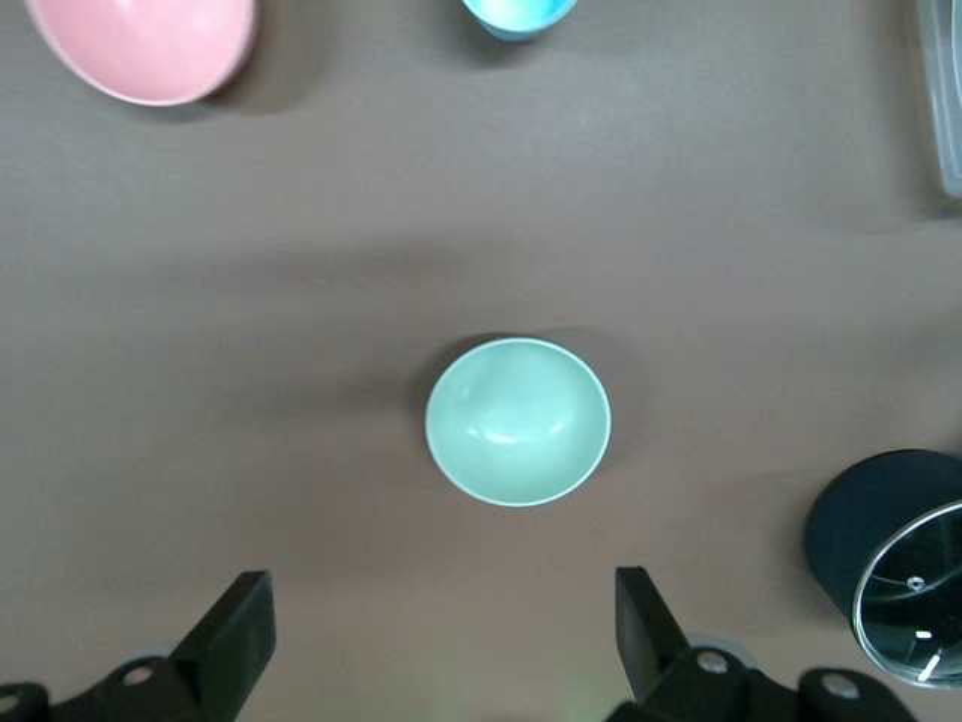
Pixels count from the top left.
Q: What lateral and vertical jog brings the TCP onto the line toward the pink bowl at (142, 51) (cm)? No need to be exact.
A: 21 cm left and 24 cm up.
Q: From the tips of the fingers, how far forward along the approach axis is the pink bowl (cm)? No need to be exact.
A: Approx. 25 cm.
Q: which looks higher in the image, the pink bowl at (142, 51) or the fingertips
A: The pink bowl at (142, 51).
